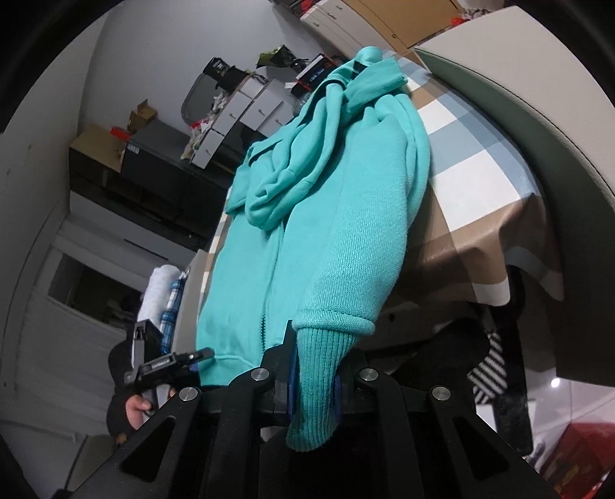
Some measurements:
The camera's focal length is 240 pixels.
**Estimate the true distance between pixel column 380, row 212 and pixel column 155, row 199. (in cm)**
About 268.7 centimetres.

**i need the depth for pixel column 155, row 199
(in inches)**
About 80.4 inches.

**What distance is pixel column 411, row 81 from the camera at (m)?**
About 0.248 metres.

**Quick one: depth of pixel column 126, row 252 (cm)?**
About 257.7 centimetres.

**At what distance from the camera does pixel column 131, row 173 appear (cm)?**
About 164.2 centimetres.

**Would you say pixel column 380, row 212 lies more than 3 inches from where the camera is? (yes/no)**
Yes.

